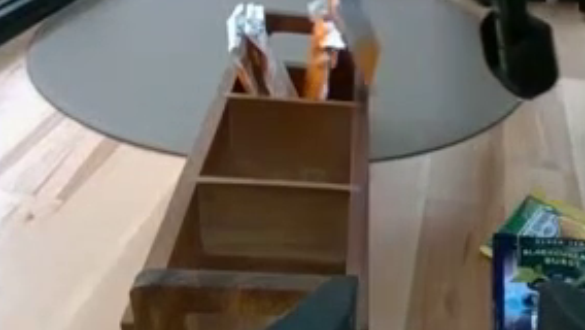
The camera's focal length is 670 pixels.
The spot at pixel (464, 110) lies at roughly 18 inches from the camera.
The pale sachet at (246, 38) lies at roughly 15 inches from the camera.
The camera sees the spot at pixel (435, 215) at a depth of 14 inches.
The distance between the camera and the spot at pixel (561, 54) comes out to 22 inches.
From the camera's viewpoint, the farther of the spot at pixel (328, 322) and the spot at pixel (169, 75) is the spot at pixel (169, 75).
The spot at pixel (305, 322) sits 3 inches from the camera.
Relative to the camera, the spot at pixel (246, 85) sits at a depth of 15 inches.
